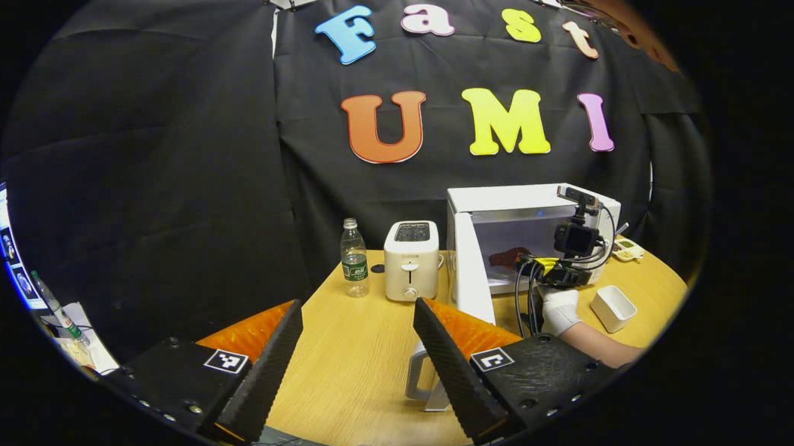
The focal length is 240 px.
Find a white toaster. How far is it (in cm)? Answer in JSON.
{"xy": [411, 259], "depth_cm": 46.7}
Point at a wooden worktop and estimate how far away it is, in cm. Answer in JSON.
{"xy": [350, 360], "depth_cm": 32.4}
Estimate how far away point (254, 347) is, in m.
0.079
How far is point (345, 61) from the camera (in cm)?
80.0
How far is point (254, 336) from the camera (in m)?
0.088
